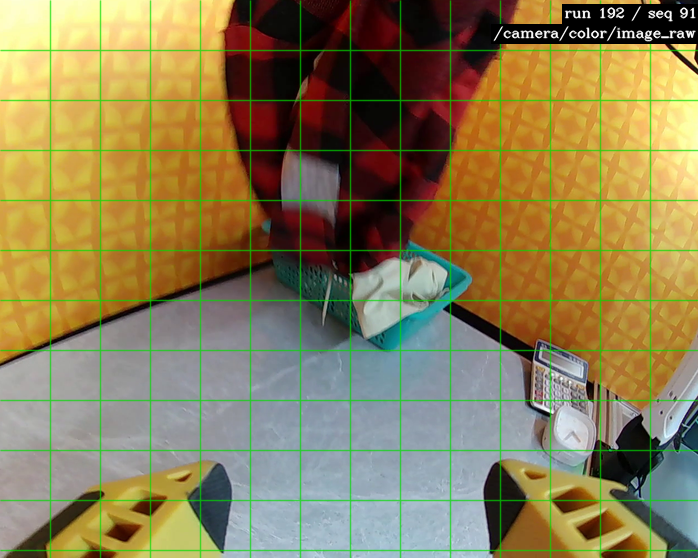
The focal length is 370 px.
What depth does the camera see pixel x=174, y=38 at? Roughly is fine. 371 millimeters.
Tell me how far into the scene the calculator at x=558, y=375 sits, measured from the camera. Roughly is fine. Approximately 589 millimeters.
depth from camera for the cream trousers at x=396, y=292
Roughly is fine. I'd say 520 millimeters.
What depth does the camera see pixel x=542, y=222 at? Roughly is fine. Roughly 662 millimeters from the viewpoint.
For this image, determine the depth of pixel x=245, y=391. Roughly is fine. Estimated at 447 millimeters.
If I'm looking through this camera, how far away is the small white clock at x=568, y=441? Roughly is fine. It's about 438 millimeters away.
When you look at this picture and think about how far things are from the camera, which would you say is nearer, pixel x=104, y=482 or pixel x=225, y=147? Pixel x=104, y=482 is nearer the lens.
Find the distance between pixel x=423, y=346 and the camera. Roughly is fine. Somewhere near 633 millimeters.
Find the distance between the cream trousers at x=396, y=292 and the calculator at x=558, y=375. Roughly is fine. Around 368 millimeters.
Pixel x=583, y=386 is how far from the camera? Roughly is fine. That's 576 millimeters.
